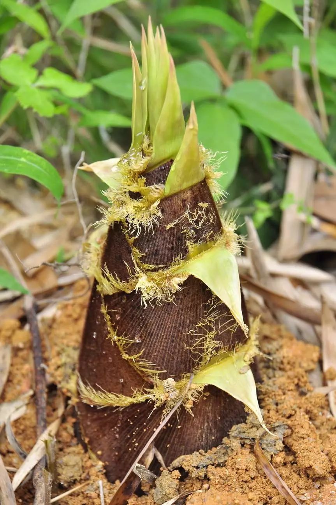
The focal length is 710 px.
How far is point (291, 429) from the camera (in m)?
0.462
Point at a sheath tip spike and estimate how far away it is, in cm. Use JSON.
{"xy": [187, 159], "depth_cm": 38.9}
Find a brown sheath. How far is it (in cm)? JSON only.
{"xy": [153, 343], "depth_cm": 43.0}
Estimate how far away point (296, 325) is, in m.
0.601
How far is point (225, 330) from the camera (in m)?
0.436
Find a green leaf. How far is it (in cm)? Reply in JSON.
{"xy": [168, 121], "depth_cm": 39.2}
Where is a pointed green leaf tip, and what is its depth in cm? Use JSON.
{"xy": [156, 99], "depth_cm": 39.5}
